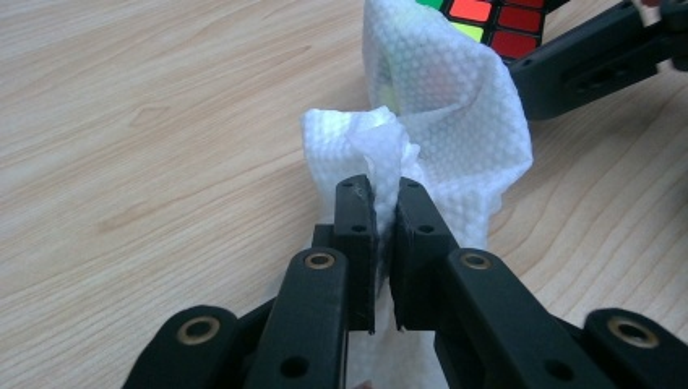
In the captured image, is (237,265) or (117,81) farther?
(117,81)

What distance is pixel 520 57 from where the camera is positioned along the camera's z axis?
13.3cm

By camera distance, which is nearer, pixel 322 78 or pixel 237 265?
pixel 237 265

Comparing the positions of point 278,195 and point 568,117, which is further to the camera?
point 568,117

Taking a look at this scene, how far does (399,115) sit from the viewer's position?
12.5 centimetres

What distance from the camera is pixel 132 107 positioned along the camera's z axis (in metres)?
0.191

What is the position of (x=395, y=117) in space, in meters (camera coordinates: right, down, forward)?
(0.017, -0.025, 0.114)

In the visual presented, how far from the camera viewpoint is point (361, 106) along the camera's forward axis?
7.43 inches

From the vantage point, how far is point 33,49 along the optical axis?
0.730 ft

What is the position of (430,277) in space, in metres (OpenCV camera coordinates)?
(0.019, 0.018, 0.076)

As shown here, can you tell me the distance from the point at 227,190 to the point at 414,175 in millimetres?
89

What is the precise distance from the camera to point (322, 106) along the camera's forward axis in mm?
189

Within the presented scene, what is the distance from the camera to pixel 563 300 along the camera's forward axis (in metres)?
0.129

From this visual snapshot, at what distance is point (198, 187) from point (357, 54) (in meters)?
0.124

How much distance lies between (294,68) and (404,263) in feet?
0.536

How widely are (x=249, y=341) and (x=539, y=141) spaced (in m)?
0.167

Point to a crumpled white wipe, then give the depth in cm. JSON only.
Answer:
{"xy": [438, 138], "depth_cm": 11.4}

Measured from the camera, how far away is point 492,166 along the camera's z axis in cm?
10.0
